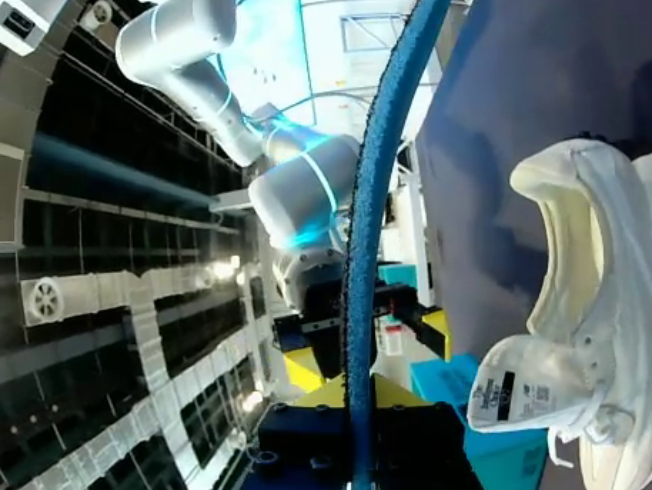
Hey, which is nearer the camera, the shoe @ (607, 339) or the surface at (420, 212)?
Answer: The shoe @ (607, 339)
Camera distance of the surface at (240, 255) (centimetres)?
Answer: 735.3 cm
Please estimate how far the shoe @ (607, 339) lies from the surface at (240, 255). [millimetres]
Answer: 7609 mm
